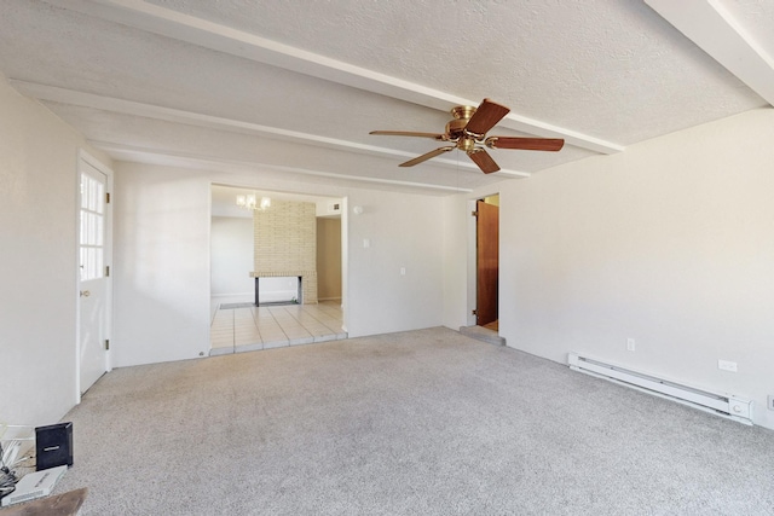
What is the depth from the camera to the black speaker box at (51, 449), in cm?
184.2
